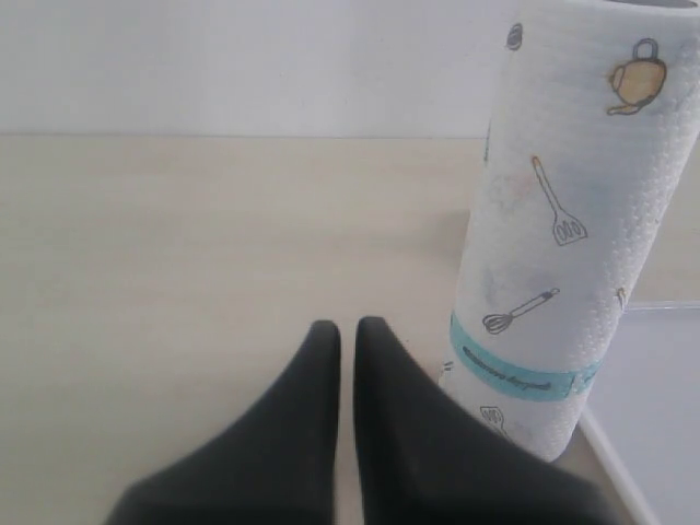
### Checking: how far is the paper towel roll seen at (569, 220) from my camera right now?
Around 21.4 cm

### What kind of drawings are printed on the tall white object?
Kitchen utensils and a teapot

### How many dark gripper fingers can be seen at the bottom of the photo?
There are two dark gripper fingers.

### For this image, determine the depth of the point at (229, 106).
Around 64.0 cm

### In this image, is the point at (401, 217) over 100 cm away from the camera?
No

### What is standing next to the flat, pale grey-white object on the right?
A paper towel roll

### camera distance: the point at (325, 232) less than the point at (569, 67)?
No

